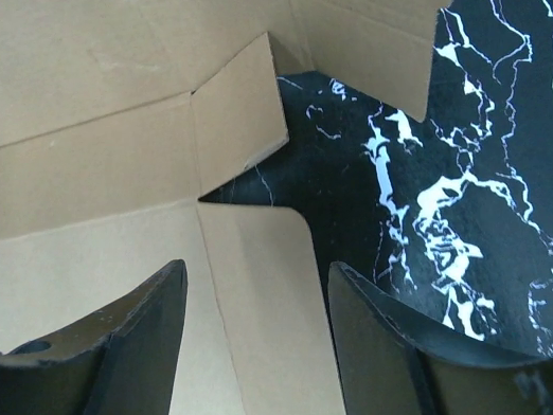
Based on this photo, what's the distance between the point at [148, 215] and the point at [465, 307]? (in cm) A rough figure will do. 17
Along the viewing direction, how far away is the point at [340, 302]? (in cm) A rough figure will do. 13
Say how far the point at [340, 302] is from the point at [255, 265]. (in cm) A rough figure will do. 9
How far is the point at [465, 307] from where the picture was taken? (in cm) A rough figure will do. 20
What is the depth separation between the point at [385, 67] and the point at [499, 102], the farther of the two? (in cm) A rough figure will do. 3
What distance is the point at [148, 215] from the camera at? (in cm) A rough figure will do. 23
